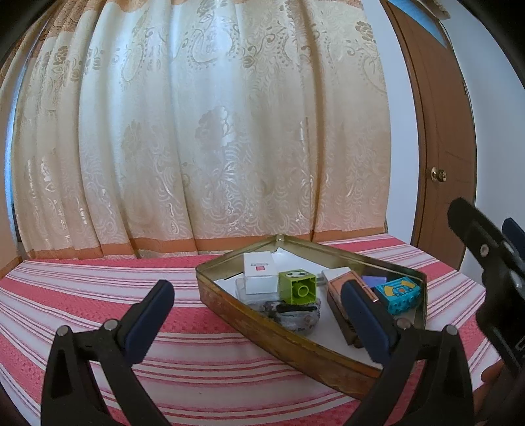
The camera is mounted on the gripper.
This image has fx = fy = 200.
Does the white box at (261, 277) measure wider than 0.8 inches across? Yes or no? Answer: yes
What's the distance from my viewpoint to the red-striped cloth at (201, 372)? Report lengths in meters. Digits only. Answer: 0.157
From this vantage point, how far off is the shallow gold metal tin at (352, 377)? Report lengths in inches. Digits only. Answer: 4.5
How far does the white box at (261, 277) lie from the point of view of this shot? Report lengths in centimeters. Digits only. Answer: 23.3
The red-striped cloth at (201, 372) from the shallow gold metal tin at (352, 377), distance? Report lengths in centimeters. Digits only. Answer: 14.3
